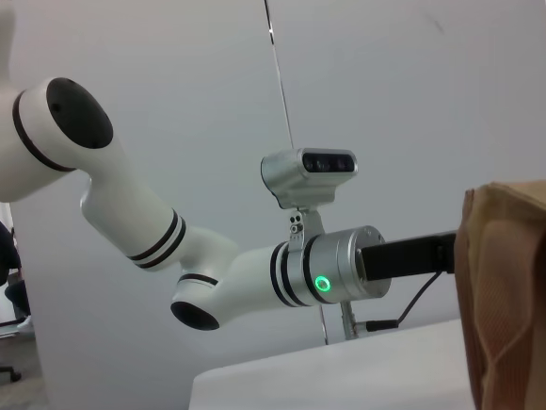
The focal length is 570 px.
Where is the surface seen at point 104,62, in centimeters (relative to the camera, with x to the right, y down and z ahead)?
(-23.0, -19.4, 78.3)

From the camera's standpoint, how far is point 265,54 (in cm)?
79.6

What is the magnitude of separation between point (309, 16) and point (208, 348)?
1.594 feet

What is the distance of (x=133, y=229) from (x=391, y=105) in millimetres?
441

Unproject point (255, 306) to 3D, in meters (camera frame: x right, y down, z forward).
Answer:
(-0.017, 0.099, 0.554)

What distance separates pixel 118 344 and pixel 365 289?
45.3 centimetres

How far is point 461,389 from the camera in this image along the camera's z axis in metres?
0.614

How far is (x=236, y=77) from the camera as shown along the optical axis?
2.610 feet

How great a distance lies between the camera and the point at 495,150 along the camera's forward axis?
82.1 centimetres

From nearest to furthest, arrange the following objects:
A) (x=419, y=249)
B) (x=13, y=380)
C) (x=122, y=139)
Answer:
(x=419, y=249) → (x=122, y=139) → (x=13, y=380)

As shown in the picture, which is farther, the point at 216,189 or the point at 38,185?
the point at 216,189

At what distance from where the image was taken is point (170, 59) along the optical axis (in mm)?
789

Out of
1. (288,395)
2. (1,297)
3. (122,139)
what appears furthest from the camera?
(1,297)

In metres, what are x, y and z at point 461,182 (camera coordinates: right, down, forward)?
(0.271, -0.033, 0.822)

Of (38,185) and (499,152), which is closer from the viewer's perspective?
(38,185)

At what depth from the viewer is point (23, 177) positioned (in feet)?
1.509

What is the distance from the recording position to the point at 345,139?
80.9 centimetres

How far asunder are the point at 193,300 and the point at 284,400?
7.17 inches

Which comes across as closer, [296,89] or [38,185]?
[38,185]

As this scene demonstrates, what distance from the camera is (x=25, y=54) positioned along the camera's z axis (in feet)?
2.543

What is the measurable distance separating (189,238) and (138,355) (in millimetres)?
303

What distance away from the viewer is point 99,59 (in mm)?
783

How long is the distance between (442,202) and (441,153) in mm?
70
